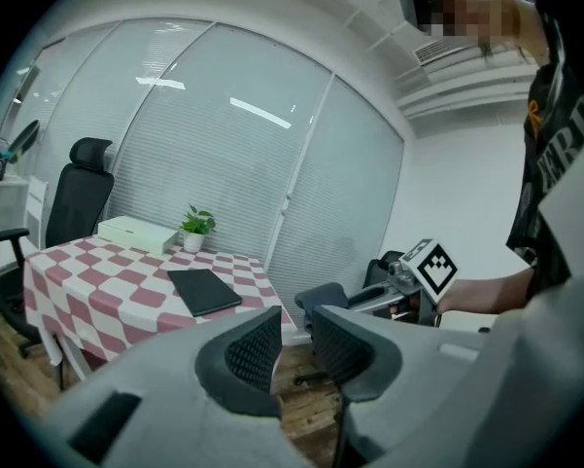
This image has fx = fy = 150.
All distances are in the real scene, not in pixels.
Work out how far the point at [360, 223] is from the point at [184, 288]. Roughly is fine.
about 126 cm
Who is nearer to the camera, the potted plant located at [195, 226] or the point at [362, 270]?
the potted plant located at [195, 226]
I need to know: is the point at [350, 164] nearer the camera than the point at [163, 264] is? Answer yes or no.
no
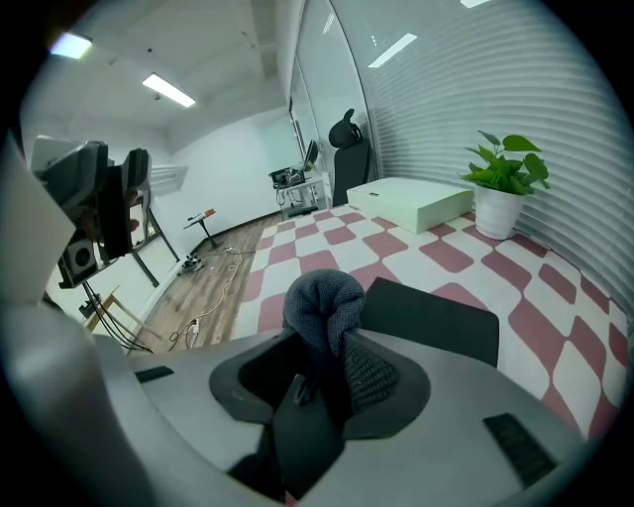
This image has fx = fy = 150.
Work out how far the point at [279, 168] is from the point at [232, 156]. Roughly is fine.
about 121 cm
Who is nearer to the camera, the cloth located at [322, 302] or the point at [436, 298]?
the cloth located at [322, 302]
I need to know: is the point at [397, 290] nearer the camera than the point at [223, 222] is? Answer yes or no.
yes
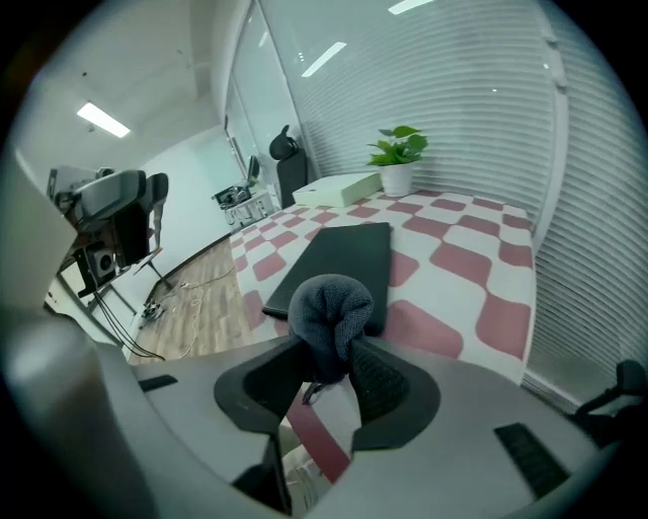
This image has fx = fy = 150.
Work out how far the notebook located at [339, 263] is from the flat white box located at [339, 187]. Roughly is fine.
about 34 cm
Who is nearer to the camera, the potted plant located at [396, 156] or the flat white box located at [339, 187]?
the potted plant
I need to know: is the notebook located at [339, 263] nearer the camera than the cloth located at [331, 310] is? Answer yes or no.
no
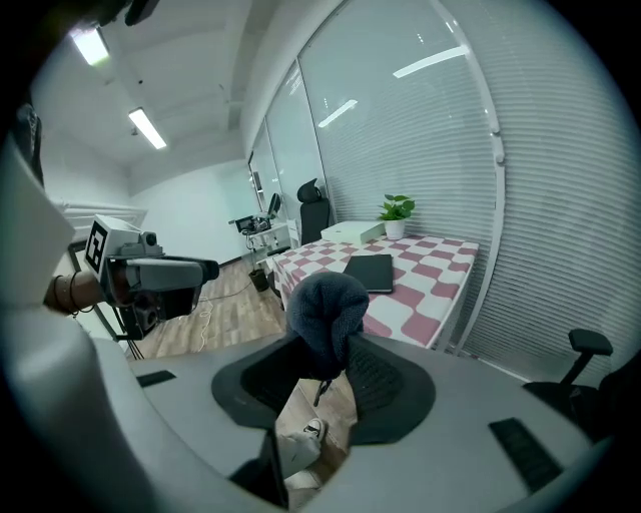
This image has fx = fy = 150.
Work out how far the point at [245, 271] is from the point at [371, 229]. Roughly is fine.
about 289 cm
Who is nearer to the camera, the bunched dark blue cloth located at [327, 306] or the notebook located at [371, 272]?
the bunched dark blue cloth
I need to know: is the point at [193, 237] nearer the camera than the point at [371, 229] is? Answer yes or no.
no
